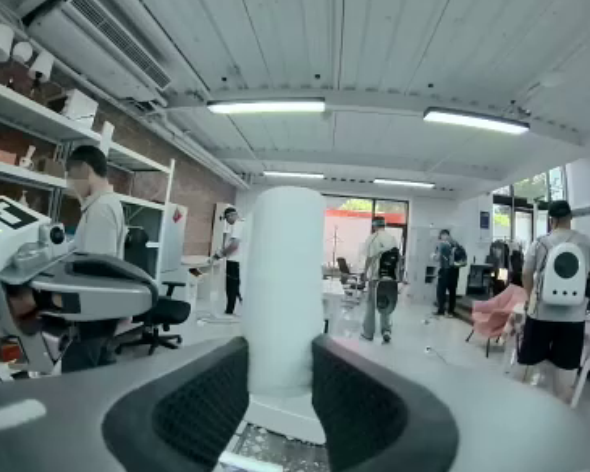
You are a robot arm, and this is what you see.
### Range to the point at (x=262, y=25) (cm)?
approx. 148.5 centimetres

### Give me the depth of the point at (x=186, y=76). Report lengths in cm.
approx. 216.4 centimetres

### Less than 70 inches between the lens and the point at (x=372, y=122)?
nope

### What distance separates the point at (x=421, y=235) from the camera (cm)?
approx. 528.7 centimetres

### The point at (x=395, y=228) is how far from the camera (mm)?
approx. 5004 millimetres

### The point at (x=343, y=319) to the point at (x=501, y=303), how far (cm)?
approx. 236.4 centimetres

